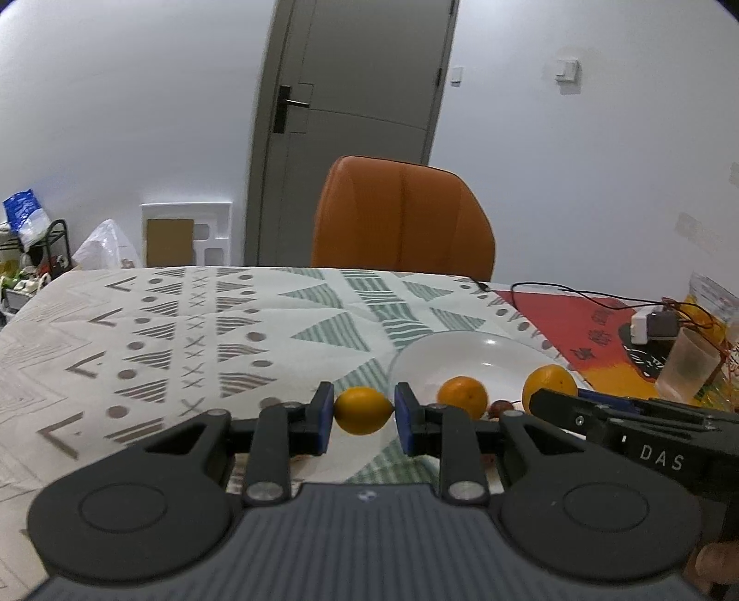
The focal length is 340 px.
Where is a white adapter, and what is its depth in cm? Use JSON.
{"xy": [646, 326], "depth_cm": 47.2}
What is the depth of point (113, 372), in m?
0.238
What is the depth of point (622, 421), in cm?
11.6
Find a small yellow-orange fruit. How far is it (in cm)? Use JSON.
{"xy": [362, 411], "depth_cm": 12.8}
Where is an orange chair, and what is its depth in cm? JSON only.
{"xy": [402, 217], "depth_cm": 80.1}
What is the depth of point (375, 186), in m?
0.736
